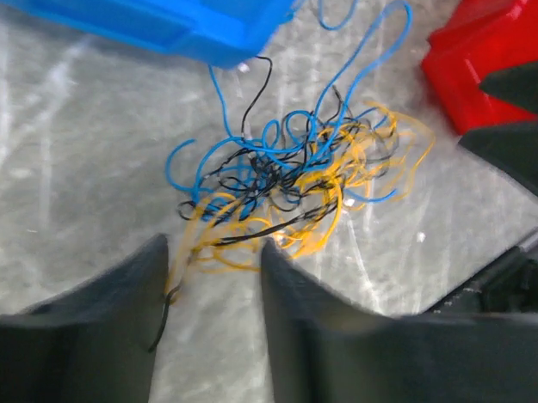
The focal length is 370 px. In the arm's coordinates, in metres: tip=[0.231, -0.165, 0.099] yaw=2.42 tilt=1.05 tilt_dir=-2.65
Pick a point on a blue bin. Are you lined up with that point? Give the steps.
Blue bin: at (208, 25)
Spot straight below the gripper: (144, 234)
Gap right in the image ≈ 0.009 m
Gap up in the image ≈ 0.105 m
Image right, in the arm's axes = (cos(yaw), sin(yaw)) = (cos(2.42), sin(2.42)) = (-0.751, 0.661)
Image up, in the arm's axes = (-sin(yaw), cos(yaw)) = (-0.661, -0.751)
Move = gap right × image right + gap up × image up = 0.009 × (-0.751, 0.661) + 0.105 × (-0.661, -0.751) = (-0.076, -0.073) m
Target = tip + move = (0.231, -0.165) + (-0.076, -0.073) = (0.155, -0.238) m
Length of the move = √((-0.076)² + (-0.073)²) = 0.105 m
Lined up (within 0.02 m)? 0.105 ≥ 0.02, so no
